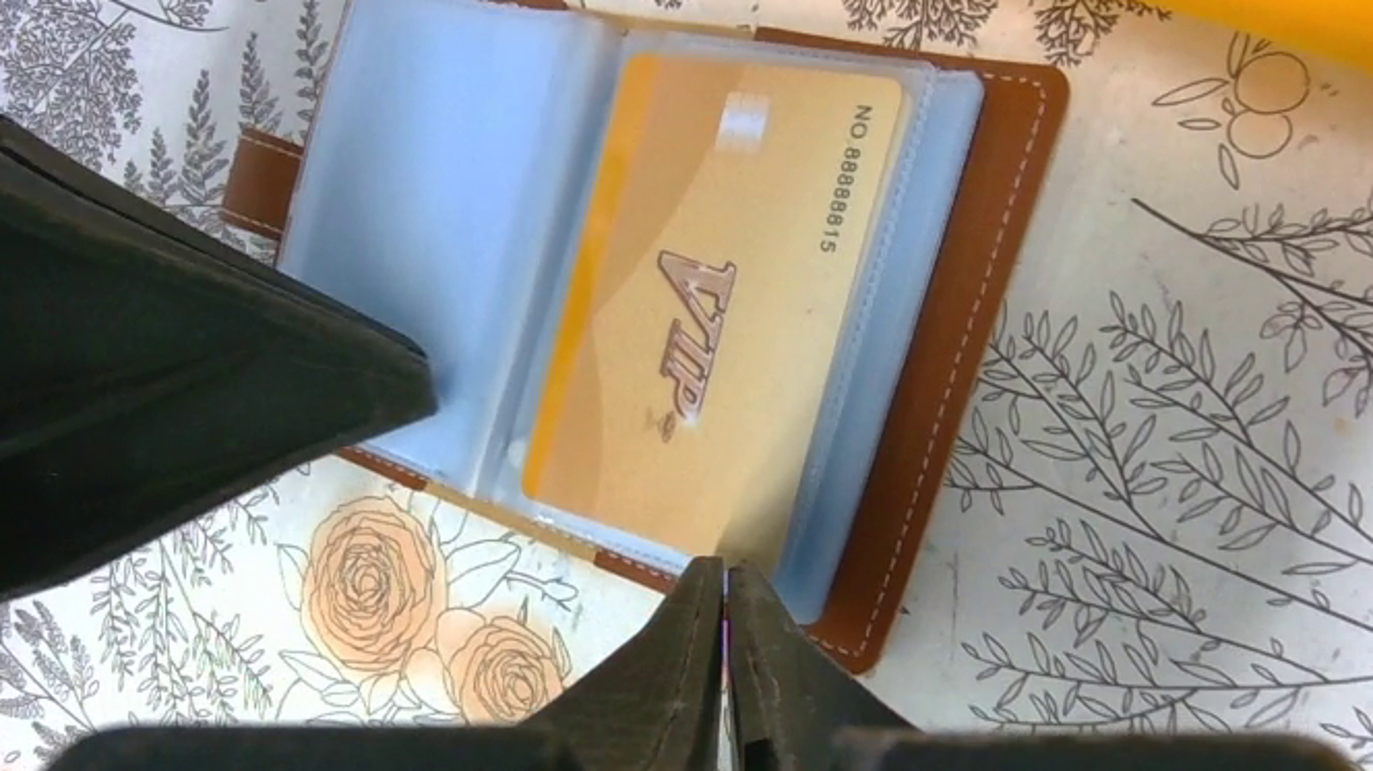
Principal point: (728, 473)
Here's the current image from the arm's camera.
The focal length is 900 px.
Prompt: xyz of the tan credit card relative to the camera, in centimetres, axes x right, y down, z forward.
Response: (0.3, -5.6, 15.5)

